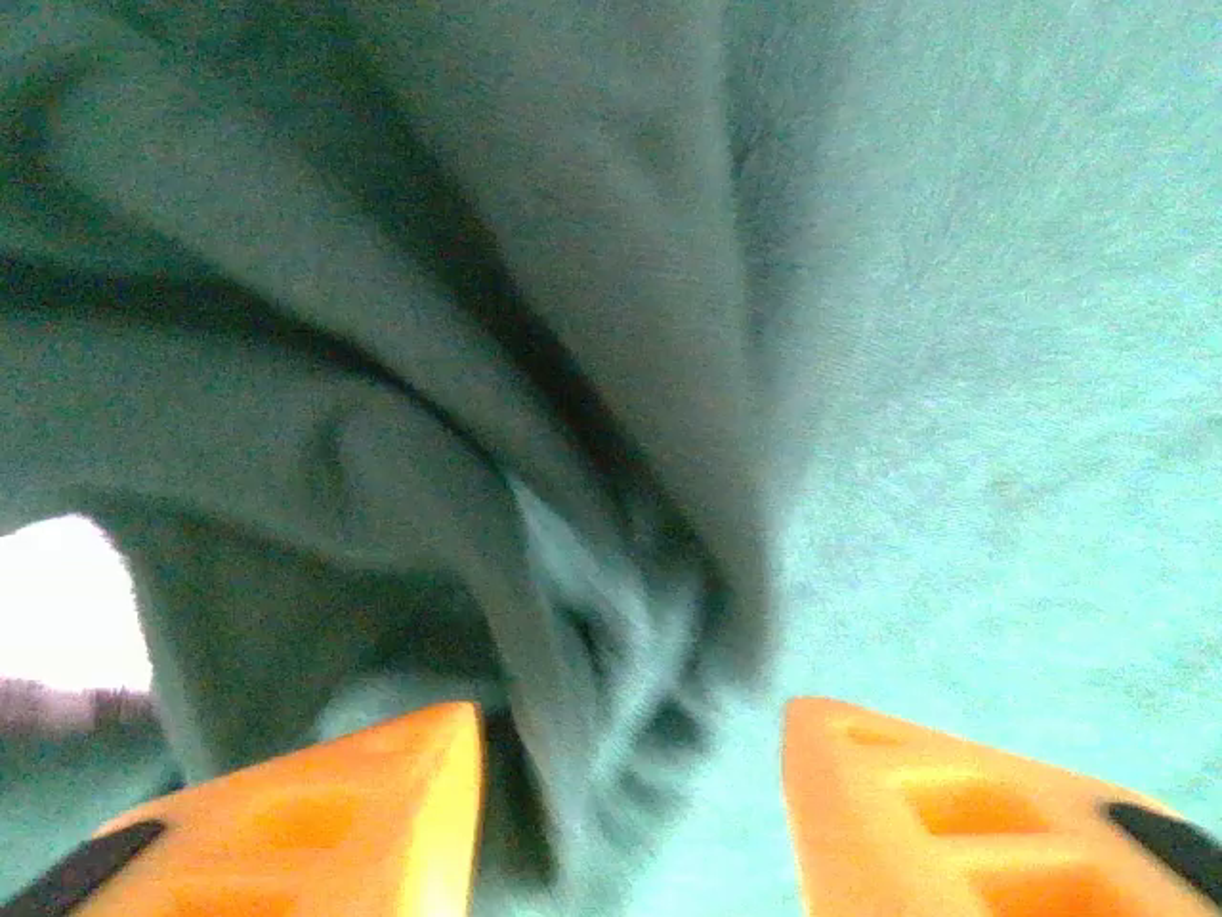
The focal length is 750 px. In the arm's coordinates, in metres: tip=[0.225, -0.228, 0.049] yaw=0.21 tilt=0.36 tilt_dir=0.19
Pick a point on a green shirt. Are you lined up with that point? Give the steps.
Green shirt: pixel (573, 574)
Spot straight below the gripper: (568, 609)
Offset right in the picture ≈ 0.001 m
Offset up in the picture ≈ 0.006 m
Picture right, in the arm's axes = (cos(yaw), sin(yaw)) = (cos(0.21), sin(0.21)) = (0.978, 0.208)
Picture up, in the arm's axes = (-sin(yaw), cos(yaw)) = (-0.208, 0.978)
Move = offset right * picture right + offset up * picture up = 0.001 * (0.978, 0.208) + 0.006 * (-0.208, 0.978) = (0.000, 0.006) m
Goal = tip + move = (0.225, -0.228) + (0.000, 0.006) = (0.225, -0.222) m
Length of the move = sqrt(0.000^2 + 0.006^2) = 0.006 m
Lined up (within 0.02 m)? 0.006 < 0.02, so yes
